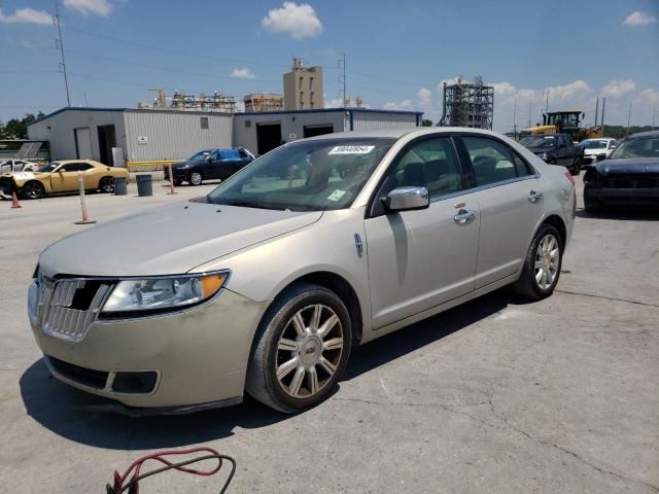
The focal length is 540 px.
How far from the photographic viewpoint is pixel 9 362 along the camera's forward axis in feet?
13.6

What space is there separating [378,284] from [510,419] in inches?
44.1

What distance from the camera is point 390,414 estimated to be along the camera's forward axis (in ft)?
10.5

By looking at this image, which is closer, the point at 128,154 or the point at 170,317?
the point at 170,317

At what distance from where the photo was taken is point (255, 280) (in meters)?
2.88

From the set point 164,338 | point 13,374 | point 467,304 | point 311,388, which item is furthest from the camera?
point 467,304

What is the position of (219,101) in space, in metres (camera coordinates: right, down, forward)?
(-12.48, -16.58, 61.88)

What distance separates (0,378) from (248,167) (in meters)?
2.45

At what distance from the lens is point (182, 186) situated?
2644cm

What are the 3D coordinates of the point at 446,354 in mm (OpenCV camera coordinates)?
(876, 807, 4078)

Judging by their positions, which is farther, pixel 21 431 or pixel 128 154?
pixel 128 154

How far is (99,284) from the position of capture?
279 centimetres

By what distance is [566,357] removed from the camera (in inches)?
157

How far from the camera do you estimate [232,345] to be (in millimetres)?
2830

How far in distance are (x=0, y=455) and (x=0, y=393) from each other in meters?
0.87

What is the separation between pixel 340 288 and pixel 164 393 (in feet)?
4.00

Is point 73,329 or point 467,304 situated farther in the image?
point 467,304

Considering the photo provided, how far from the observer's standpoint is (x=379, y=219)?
3.56 metres

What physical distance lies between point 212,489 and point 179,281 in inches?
39.4

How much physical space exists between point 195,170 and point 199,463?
2361 cm

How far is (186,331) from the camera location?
2.70 m

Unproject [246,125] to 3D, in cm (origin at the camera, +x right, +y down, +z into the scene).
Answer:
(-649, -955, 4256)

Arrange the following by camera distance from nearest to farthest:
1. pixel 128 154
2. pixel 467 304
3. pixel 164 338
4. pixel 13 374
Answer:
pixel 164 338
pixel 13 374
pixel 467 304
pixel 128 154
